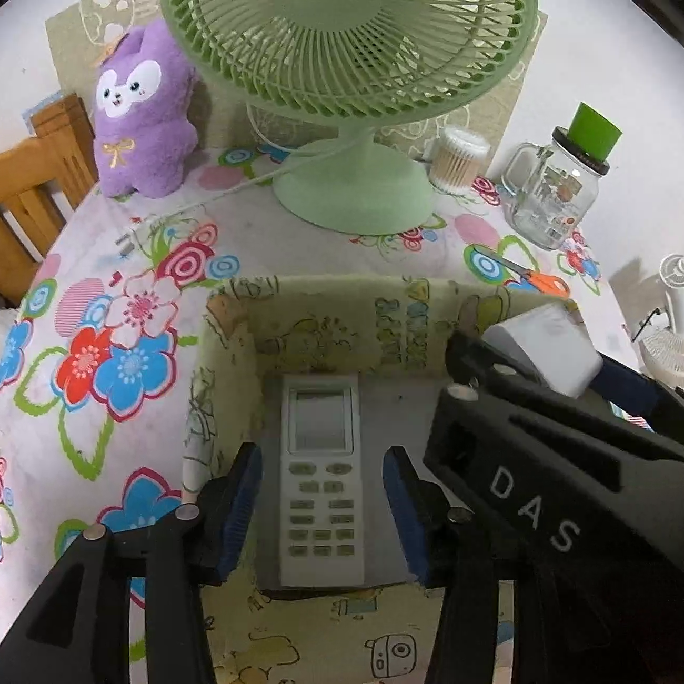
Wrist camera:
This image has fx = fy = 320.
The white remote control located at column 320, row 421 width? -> 43 millimeters
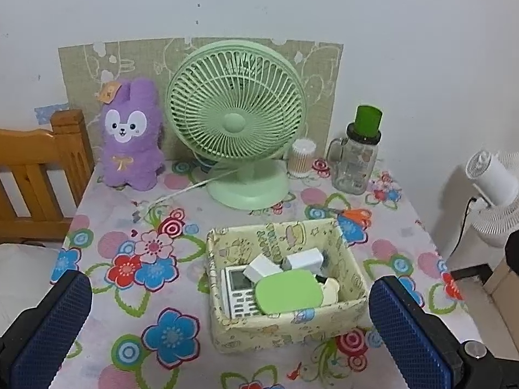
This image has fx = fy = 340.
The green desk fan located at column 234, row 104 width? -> 210 millimeters
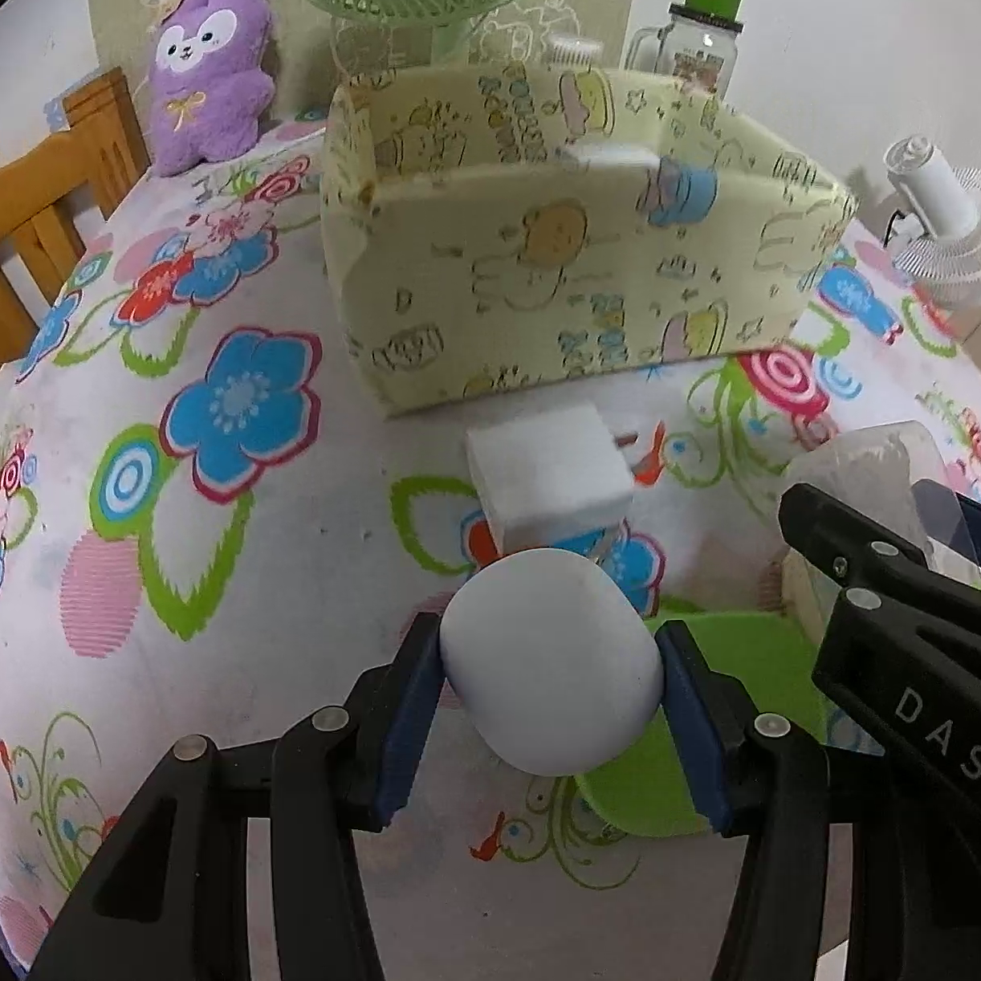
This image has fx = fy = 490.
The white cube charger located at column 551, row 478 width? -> 48 millimeters
